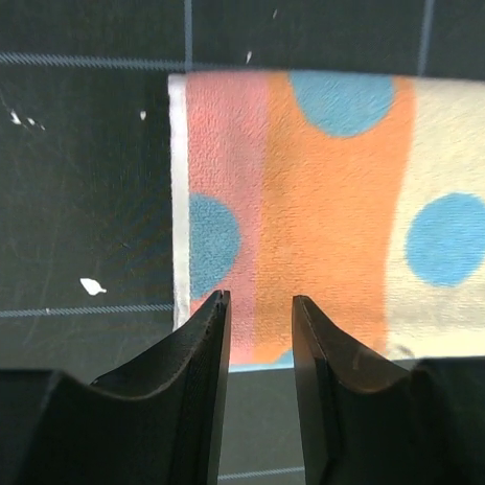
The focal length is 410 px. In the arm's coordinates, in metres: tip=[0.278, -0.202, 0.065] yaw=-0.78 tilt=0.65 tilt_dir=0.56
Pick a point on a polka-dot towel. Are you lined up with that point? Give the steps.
Polka-dot towel: at (430, 208)
Going straight down, the gripper lands at: (248, 277)
Offset right in the picture ≈ 0.082 m
Offset up in the picture ≈ 0.029 m
Picture right, in the arm's axes = (cos(yaw), sin(yaw)) = (cos(-0.78), sin(-0.78)) = (0.711, -0.703)
Picture up, in the arm's axes = (-sin(yaw), cos(yaw)) = (0.703, 0.711)
Move = offset right × picture right + offset up × picture up = 0.082 × (0.711, -0.703) + 0.029 × (0.703, 0.711) = (0.079, -0.037) m
Goal = tip + move = (0.278, -0.202) + (0.079, -0.037) = (0.357, -0.239) m
Distance to move = √(0.079² + (-0.037)²) = 0.087 m
Lined up (within 0.02 m)? 0.087 ≥ 0.02, so no
